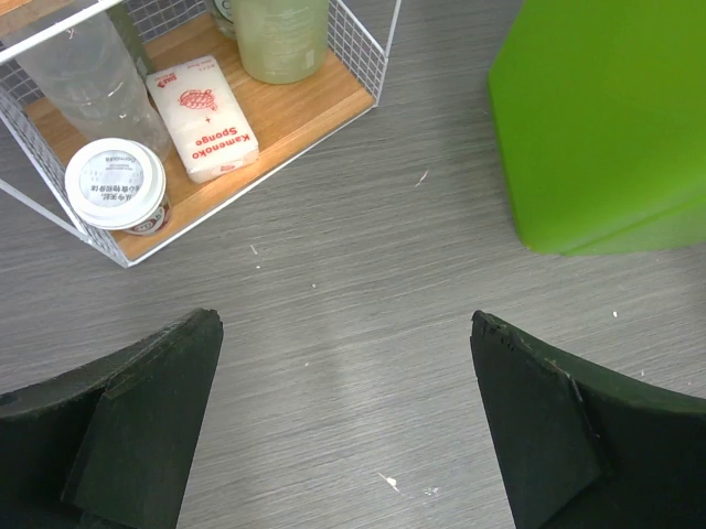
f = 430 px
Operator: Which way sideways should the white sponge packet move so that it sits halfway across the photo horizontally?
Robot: right
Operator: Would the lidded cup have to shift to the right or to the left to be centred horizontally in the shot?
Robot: right
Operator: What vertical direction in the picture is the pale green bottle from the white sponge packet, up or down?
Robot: up
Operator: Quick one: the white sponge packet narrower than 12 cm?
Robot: yep
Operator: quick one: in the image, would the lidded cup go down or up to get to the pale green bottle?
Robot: up
